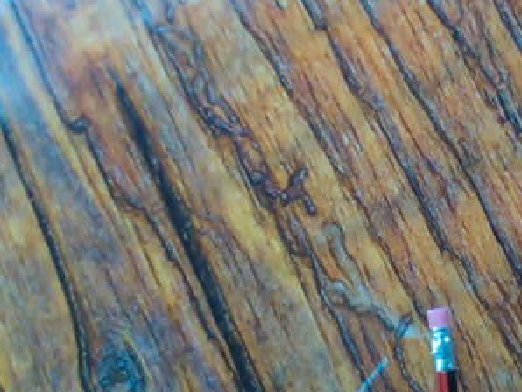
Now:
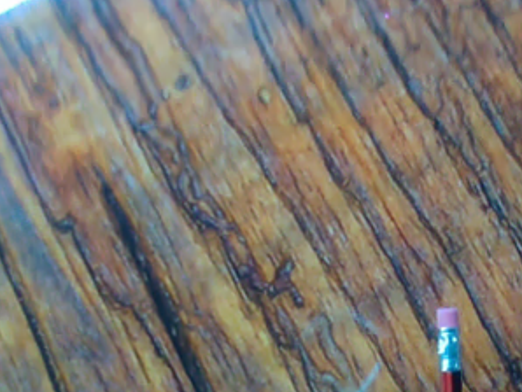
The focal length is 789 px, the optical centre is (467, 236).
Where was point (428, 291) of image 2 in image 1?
[442, 203]
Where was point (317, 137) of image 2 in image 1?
[334, 44]
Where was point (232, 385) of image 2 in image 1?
[242, 291]
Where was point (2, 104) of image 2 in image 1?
[19, 3]
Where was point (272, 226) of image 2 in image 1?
[286, 133]
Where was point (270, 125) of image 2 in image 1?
[287, 31]
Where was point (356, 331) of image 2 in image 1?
[368, 241]
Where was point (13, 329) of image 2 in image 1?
[23, 229]
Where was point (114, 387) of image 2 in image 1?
[124, 289]
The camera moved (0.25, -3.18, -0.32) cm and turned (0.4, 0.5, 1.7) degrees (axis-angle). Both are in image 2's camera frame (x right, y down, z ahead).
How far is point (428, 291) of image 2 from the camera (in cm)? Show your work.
Same point in image 1: (442, 203)
Lens distortion: small
With the camera's turn undone = (442, 203) rotated by (-0.4, -0.5, -1.7) degrees = (434, 209)
Parallax in y = 209 - 291 = -82 px
Pixels from centre = 209 - 236 = -27 px
Depth = (focal length · move down - pixels from centre · move ahead) / parallax = (789 · (-3.18) - (-27) · (-0.32)) / (-82) = (-2509.02 - 8.64) / (-82) = -2517.66 / (-82) = 30.7 cm
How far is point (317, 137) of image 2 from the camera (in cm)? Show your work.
Same point in image 1: (334, 44)
Lens distortion: small
With the camera's turn undone = (334, 44) rotated by (-0.4, -0.5, -1.7) degrees = (322, 54)
Parallax in y = 54 - 137 = -83 px
Pixels from centre = 54 - 236 = -182 px
Depth = (focal length · move down - pixels from centre · move ahead) / parallax = (789 · (-3.18) - (-182) · (-0.32)) / (-83) = (-2509.02 - 58.24) / (-83) = -2567.26 / (-83) = 30.9 cm
